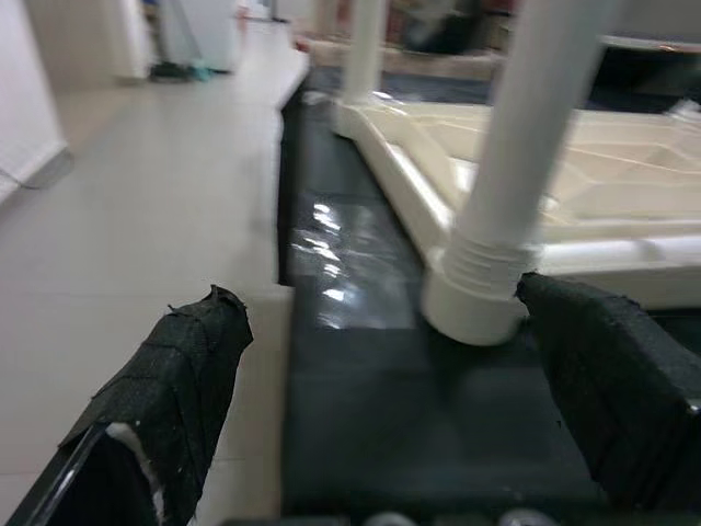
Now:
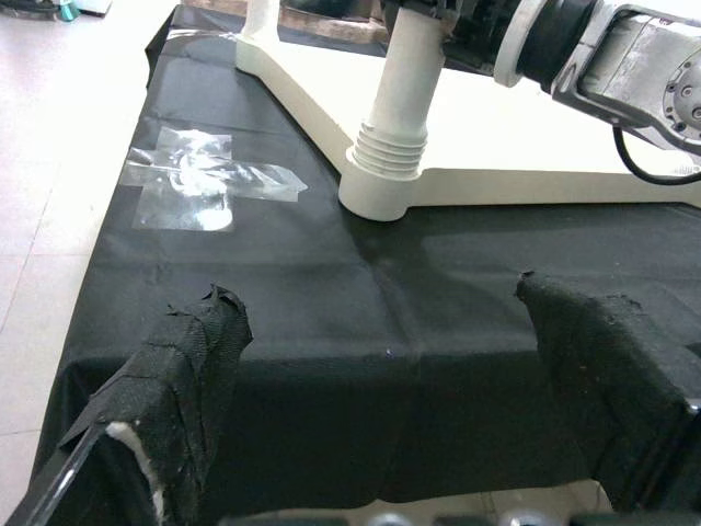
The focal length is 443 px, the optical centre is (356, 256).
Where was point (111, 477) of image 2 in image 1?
on the gripper
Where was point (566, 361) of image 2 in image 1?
on the gripper
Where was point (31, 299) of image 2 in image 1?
hidden
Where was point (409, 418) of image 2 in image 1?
out of view
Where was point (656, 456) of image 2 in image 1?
on the gripper
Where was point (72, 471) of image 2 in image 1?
on the gripper
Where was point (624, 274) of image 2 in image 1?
out of view
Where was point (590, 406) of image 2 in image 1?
on the gripper
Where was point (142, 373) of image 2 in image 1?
on the gripper
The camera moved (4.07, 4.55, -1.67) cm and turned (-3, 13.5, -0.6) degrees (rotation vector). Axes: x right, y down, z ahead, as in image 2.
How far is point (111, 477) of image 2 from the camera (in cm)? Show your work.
Same point in image 1: it moves with the camera, so can't triangulate
Estimated depth ≈ 5.9 cm
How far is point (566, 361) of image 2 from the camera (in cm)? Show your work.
Same point in image 1: it moves with the camera, so can't triangulate
Estimated depth ≈ 8.6 cm
